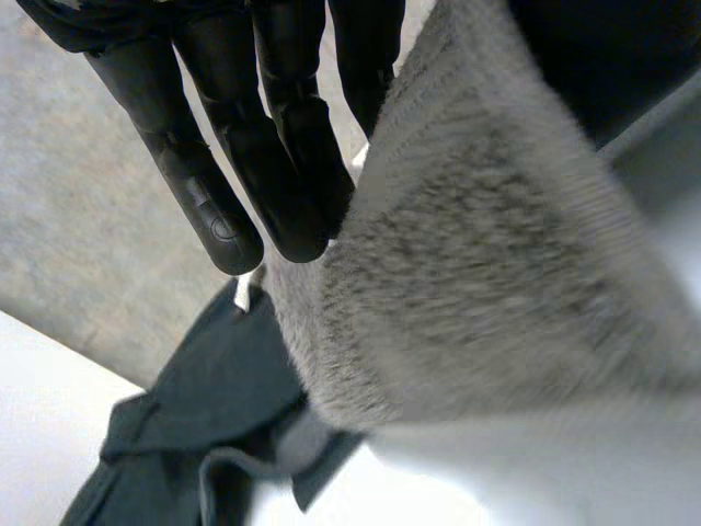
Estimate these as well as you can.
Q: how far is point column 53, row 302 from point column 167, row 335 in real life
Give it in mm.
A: Around 152 mm, point to point.
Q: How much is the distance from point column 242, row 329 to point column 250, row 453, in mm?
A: 94 mm or so.
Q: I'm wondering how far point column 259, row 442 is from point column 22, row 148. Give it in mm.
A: Around 520 mm.
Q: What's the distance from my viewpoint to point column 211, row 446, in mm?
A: The camera is 243 mm from point column 211, row 446.
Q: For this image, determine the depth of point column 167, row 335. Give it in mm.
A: It's 636 mm away.
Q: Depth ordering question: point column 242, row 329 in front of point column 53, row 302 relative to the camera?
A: yes
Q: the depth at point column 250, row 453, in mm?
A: 237 mm or so.
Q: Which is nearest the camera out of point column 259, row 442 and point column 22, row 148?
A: Point column 259, row 442, it seems.
